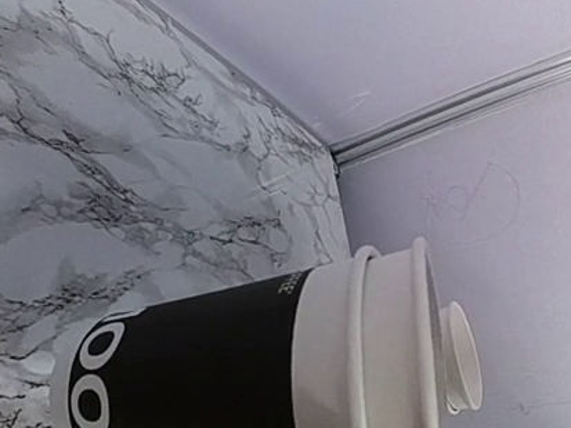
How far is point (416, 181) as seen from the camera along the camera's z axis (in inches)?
27.55

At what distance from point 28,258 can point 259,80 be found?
0.429 m

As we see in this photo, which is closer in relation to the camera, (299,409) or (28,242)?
(299,409)

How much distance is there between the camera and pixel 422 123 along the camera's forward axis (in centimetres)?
70.3

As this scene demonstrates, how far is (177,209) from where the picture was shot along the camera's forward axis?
36.0cm

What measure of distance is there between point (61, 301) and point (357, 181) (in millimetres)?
580

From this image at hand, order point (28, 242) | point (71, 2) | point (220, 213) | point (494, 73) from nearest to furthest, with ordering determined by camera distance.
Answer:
point (28, 242), point (71, 2), point (220, 213), point (494, 73)

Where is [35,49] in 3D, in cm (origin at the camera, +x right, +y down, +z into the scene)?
(-17.4, -11.7, 28.2)

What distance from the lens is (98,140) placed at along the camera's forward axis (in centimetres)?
31.1

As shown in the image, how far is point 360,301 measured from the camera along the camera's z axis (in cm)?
10.4

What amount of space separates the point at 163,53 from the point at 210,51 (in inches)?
3.67

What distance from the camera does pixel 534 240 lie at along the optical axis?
0.576 metres

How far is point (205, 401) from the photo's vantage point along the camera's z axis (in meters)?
0.110

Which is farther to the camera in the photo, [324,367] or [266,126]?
[266,126]

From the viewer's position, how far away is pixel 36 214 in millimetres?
247

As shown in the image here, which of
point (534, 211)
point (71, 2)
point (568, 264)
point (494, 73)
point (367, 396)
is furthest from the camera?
point (494, 73)

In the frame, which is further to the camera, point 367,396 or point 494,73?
point 494,73

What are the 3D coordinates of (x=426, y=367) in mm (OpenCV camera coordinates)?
(30, 32, 92)

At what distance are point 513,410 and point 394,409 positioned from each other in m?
0.552

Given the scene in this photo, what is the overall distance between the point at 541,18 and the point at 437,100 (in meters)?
0.208

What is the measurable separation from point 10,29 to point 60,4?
6.4 centimetres

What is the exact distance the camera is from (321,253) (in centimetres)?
55.7

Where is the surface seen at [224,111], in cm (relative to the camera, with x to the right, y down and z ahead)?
(-6.3, -10.7, 47.7)
